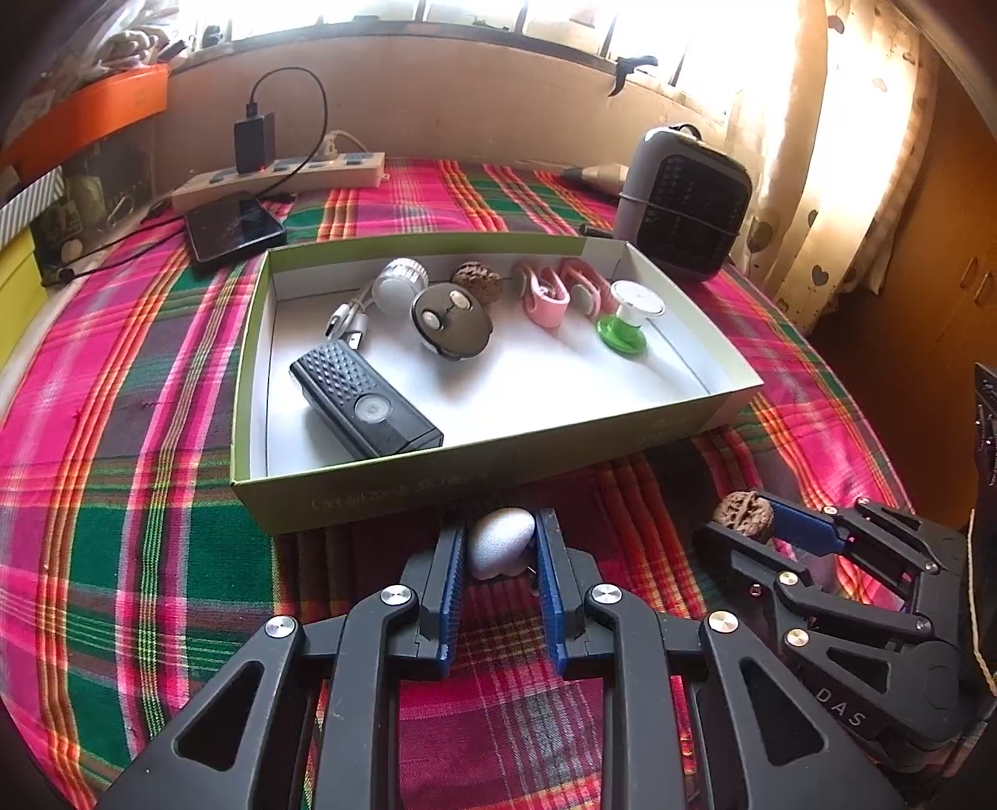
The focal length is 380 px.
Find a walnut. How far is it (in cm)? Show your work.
Pixel: (479, 281)
Opposite edges: (459, 266), (499, 295)
Size in the image = √((499 − 459)² + (295 − 266)²) = 49 px
Physical size ≈ 2.7 cm
Depth = focal length × physical size / size in the image = 380 × 2.7 / 49 = 20.9 cm
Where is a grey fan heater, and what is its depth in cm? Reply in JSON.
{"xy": [685, 199], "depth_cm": 25.1}
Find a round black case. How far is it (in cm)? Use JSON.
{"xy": [452, 321], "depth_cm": 17.5}
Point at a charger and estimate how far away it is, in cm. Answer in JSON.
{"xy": [255, 143], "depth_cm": 26.5}
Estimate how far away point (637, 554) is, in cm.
14.0
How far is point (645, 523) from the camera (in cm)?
15.0
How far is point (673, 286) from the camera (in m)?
0.220
